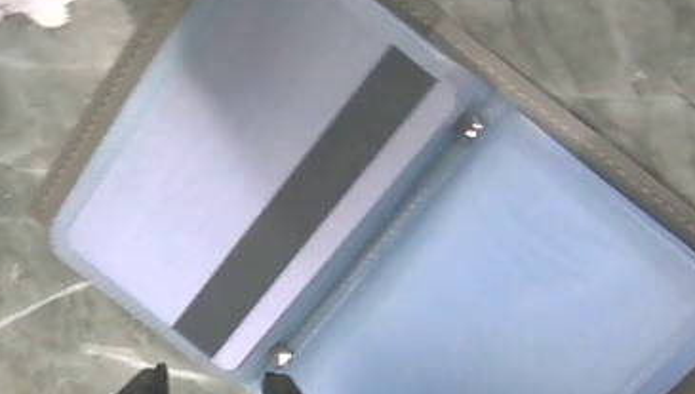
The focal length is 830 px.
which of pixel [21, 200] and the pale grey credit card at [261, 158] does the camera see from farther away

pixel [21, 200]

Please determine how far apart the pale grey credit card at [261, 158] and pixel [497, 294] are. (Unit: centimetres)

6.1 cm

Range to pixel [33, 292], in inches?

9.0 in

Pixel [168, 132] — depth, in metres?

0.193 m

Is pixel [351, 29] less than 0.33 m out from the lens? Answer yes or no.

yes

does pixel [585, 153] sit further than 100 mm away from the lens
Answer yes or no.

yes

